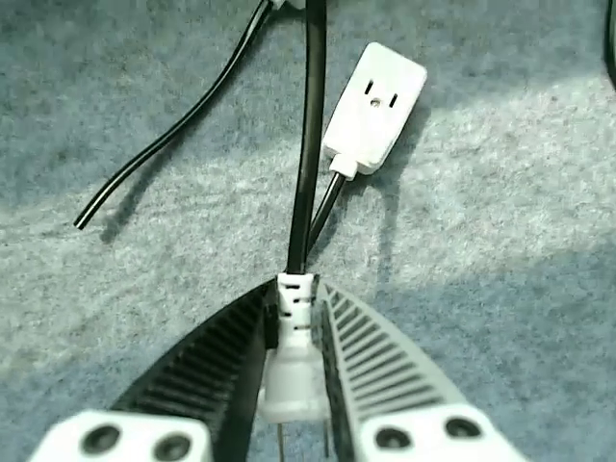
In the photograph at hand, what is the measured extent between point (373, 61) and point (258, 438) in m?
0.17

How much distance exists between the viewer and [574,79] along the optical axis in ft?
0.71

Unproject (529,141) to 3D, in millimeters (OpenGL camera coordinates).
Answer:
(108, 44, -212)

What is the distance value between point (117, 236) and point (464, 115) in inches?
6.74

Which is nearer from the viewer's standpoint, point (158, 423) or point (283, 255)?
point (158, 423)

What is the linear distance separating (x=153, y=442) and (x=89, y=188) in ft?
0.50

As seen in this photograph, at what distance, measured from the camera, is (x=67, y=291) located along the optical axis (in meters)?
0.19

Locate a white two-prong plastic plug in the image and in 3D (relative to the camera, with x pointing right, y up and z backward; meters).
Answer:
[290,376], at (-0.005, -0.042, -0.125)

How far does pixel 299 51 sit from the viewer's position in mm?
206

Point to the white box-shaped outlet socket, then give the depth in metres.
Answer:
[375, 107], 0.187 metres

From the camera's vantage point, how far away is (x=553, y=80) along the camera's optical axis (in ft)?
0.71

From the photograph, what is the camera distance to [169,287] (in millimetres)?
195

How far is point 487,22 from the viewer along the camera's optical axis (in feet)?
0.70

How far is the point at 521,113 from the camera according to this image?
0.699 feet

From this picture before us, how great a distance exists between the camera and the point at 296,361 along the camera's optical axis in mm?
126

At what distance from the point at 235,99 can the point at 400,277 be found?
0.11 meters

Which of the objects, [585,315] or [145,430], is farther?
[585,315]

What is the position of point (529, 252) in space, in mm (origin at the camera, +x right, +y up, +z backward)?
(106, -10, -210)
